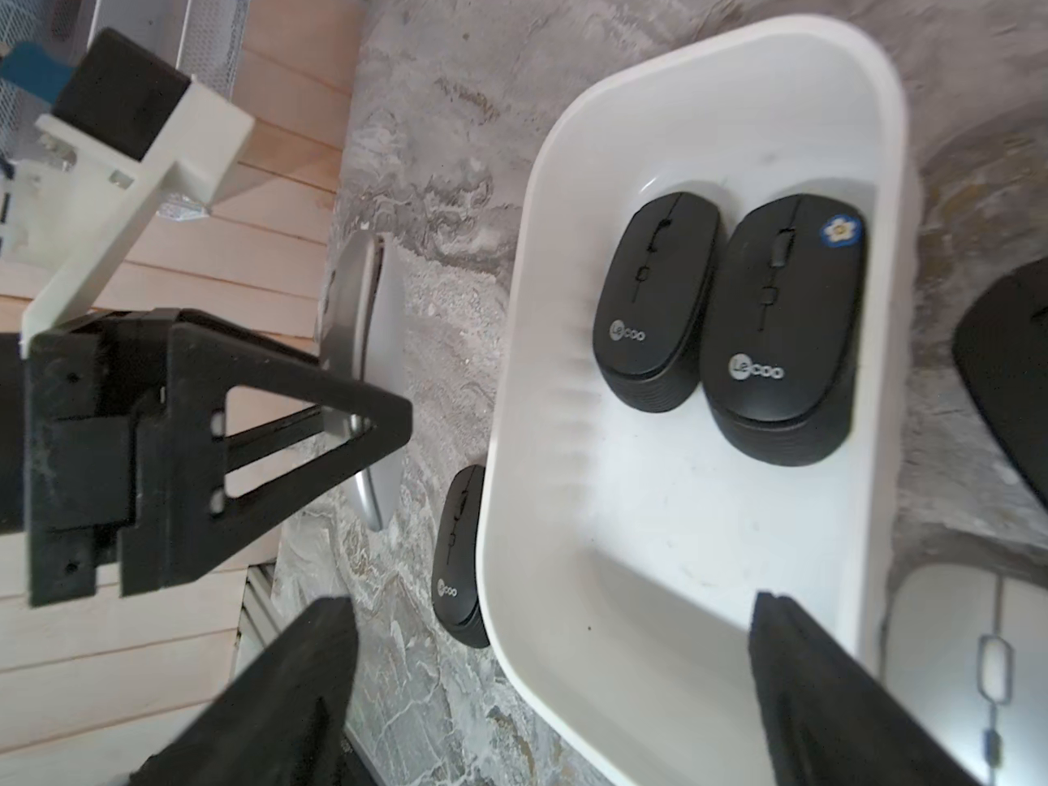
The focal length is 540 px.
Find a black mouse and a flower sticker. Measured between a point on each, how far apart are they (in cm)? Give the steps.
Black mouse: at (779, 335), depth ≈ 20.1 cm
Flower sticker: at (844, 231), depth ≈ 19.9 cm
Gap in the image plane ≈ 4.3 cm
Depth gap = 20.1 − 19.9 = 0.2 cm
Total distance = √(gap in the image plane² + depth gap²) = √(4.3² + 0.2²) = 4.3 cm
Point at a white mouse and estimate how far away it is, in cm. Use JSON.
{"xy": [1007, 671], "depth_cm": 15.1}
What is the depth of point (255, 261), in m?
0.651
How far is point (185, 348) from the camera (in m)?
0.142
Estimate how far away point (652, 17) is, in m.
0.319
